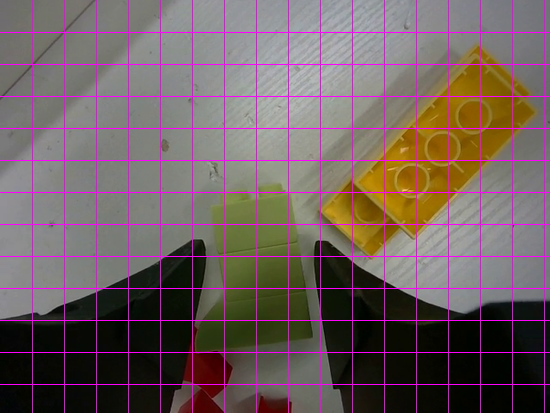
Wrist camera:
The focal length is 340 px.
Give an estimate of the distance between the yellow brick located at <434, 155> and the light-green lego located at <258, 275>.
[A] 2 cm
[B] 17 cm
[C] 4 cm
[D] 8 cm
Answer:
[D] 8 cm
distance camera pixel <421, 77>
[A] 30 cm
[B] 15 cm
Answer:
[B] 15 cm
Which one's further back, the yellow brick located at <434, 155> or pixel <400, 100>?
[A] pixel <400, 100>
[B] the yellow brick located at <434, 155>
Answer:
[A] pixel <400, 100>
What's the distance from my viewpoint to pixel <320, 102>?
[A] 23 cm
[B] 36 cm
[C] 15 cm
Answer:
[C] 15 cm
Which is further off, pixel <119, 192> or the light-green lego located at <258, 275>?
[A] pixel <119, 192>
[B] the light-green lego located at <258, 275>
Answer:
[A] pixel <119, 192>
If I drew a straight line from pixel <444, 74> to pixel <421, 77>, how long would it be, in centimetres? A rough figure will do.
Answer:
1 cm
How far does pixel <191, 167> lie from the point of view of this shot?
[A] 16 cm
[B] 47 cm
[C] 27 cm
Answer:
[A] 16 cm
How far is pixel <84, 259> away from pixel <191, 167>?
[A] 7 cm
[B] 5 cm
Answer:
[A] 7 cm
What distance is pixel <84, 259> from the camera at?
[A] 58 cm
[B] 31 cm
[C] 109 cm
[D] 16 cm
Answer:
[D] 16 cm
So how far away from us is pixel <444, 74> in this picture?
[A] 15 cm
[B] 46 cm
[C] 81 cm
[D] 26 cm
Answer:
[A] 15 cm
